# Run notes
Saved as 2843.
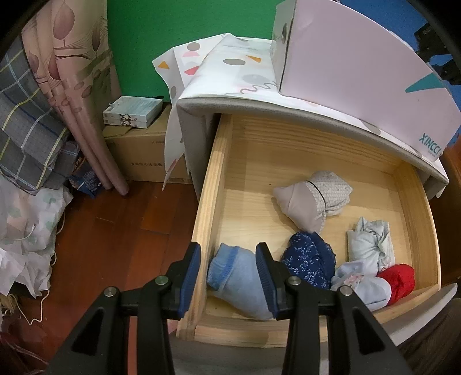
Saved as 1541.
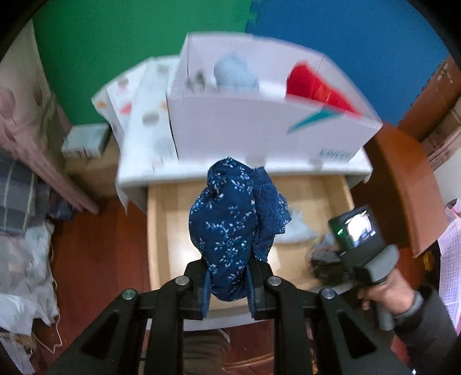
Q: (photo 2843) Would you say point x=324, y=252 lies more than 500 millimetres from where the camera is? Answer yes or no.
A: No
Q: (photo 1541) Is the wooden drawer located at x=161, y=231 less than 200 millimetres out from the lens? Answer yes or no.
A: No
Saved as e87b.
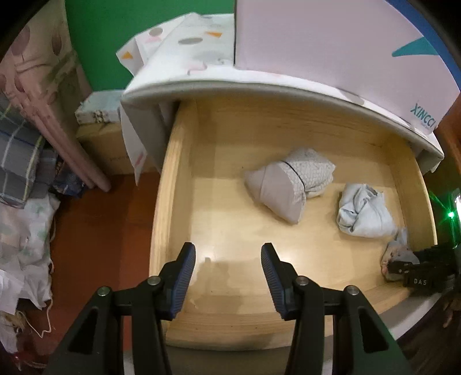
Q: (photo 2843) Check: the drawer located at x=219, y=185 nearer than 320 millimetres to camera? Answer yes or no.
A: Yes
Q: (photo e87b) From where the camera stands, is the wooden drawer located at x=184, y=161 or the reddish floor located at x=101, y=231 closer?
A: The wooden drawer
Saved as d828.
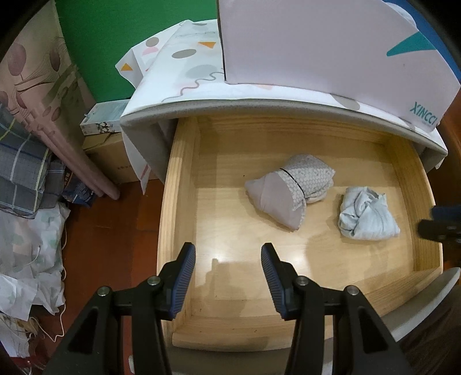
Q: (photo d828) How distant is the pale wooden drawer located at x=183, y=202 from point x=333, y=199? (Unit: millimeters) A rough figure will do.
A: 211 millimetres
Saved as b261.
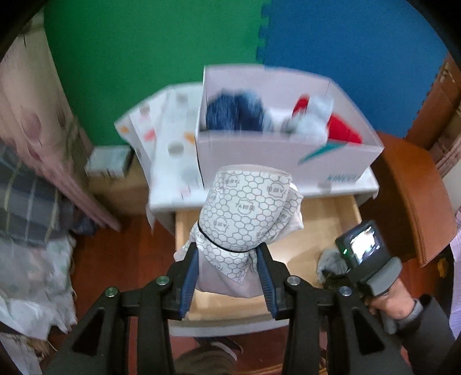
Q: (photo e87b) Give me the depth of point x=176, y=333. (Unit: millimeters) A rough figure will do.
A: 105 millimetres
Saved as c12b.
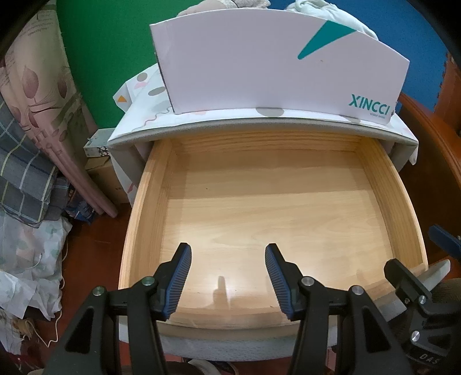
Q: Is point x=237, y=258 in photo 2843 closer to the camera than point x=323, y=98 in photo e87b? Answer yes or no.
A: No
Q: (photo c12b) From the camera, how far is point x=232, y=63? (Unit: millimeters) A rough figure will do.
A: 136 millimetres
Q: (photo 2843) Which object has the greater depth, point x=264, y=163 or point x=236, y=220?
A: Point x=264, y=163
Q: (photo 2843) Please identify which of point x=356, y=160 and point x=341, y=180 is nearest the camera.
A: Point x=341, y=180
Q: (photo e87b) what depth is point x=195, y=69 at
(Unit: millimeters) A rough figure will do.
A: 119 millimetres
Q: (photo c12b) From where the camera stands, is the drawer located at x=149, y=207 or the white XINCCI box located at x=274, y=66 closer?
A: The white XINCCI box
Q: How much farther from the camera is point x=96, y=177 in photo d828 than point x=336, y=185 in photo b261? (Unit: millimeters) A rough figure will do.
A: 156 millimetres
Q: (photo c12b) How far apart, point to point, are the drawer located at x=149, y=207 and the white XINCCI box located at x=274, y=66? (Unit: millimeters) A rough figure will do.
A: 230 millimetres
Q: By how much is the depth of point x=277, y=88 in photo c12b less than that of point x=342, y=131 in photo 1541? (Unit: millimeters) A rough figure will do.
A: 33 millimetres
